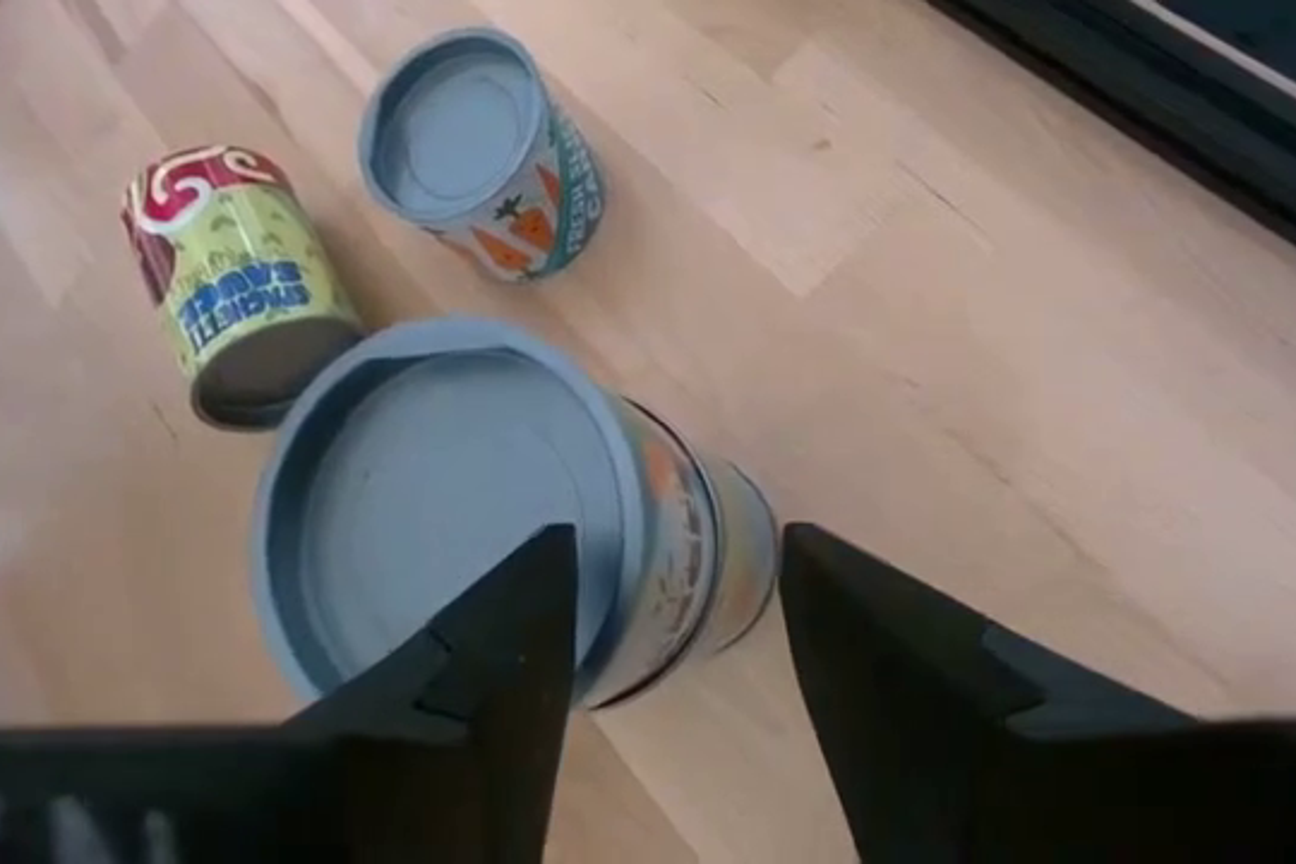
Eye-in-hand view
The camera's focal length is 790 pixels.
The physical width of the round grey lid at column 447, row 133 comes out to 0.06 meters.
